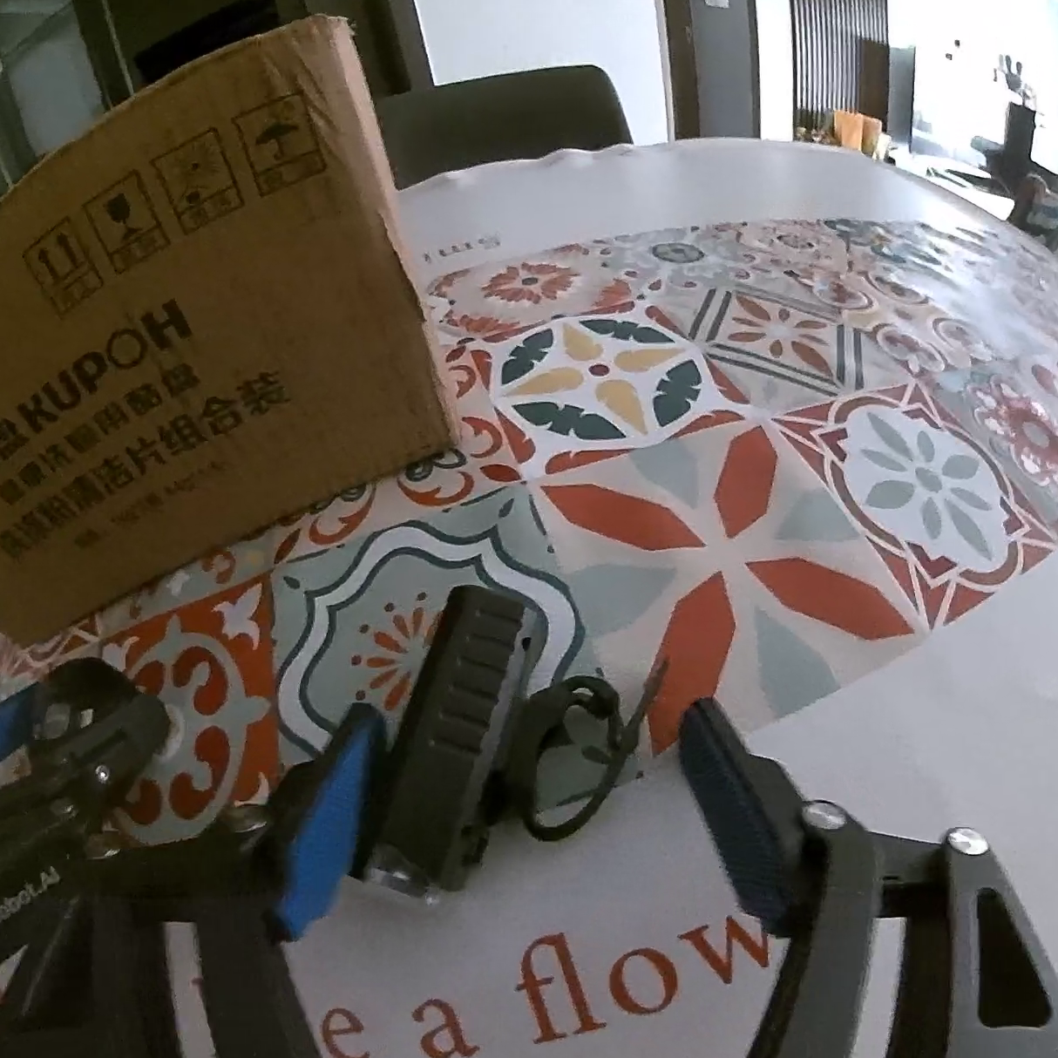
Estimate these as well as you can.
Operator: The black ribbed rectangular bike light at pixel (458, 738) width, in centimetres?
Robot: I'd estimate 2.3 cm.
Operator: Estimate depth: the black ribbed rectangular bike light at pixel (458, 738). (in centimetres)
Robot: Around 10.3 cm.
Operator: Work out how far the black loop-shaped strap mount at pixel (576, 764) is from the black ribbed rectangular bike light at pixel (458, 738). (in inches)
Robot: Approximately 1.3 in.
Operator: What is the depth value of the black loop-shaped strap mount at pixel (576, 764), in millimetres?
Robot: About 122 mm.
